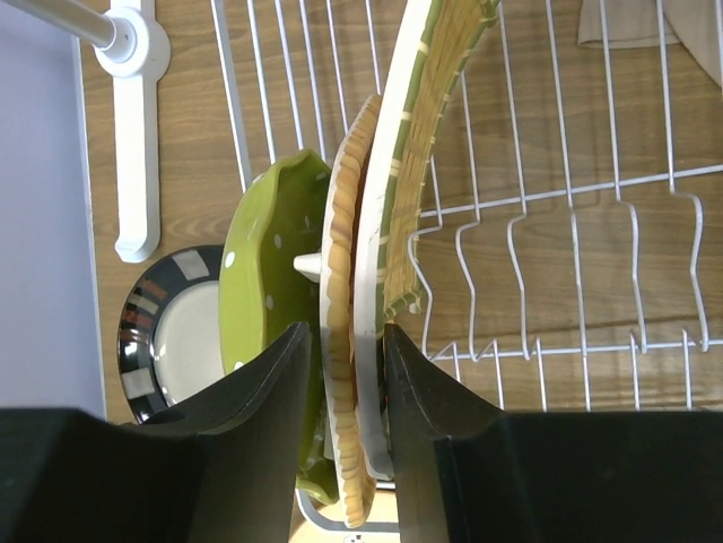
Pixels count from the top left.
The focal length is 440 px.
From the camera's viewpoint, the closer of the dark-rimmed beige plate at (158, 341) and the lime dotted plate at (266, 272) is the lime dotted plate.
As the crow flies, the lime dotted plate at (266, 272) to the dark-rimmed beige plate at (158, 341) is twenty-nine centimetres.
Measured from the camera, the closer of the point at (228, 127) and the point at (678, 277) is the point at (678, 277).
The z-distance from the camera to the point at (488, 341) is thirty-five centimetres.
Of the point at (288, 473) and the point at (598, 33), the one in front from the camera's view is the point at (288, 473).
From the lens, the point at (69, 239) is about forty-six centimetres away.
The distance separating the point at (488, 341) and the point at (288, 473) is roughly twenty-seven centimetres.
